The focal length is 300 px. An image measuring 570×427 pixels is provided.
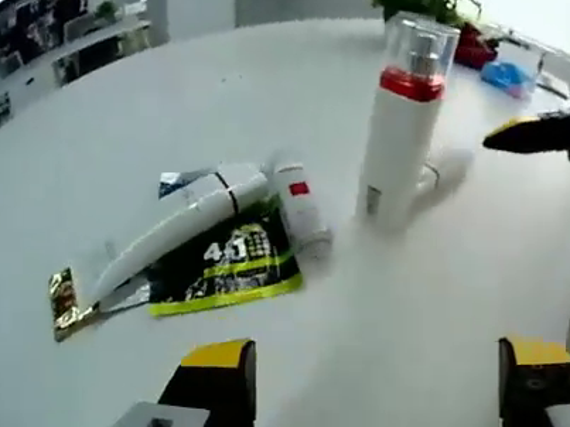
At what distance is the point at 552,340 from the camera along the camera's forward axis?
0.478 feet

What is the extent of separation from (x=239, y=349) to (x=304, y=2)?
9.956 feet

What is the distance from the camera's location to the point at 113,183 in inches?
12.03

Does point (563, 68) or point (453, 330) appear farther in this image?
point (563, 68)

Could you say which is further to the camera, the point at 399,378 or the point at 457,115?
the point at 457,115

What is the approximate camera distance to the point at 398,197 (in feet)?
0.701

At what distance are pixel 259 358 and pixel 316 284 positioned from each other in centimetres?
6.7

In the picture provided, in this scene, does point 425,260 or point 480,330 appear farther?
point 425,260

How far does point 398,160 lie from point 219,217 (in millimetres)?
142

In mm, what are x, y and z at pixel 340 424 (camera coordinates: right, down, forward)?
(23, 119, 137)

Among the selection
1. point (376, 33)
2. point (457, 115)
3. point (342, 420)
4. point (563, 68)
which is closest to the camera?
point (342, 420)

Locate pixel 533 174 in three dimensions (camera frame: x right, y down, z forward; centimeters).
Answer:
(33.4, -5.6, 30.2)

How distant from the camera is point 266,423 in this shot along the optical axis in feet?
0.463

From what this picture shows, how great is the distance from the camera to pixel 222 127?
1.245 feet

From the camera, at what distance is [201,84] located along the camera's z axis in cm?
51.3

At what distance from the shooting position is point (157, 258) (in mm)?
219

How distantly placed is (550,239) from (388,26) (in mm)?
787

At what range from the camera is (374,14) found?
2031mm

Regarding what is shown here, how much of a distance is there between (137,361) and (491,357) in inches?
9.49

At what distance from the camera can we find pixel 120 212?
270 millimetres

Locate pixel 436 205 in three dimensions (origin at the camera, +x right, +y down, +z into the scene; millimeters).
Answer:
(145, -8, 262)

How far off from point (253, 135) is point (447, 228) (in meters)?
0.247

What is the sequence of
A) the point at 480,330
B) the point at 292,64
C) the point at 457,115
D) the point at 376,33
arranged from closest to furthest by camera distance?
the point at 480,330 < the point at 457,115 < the point at 292,64 < the point at 376,33
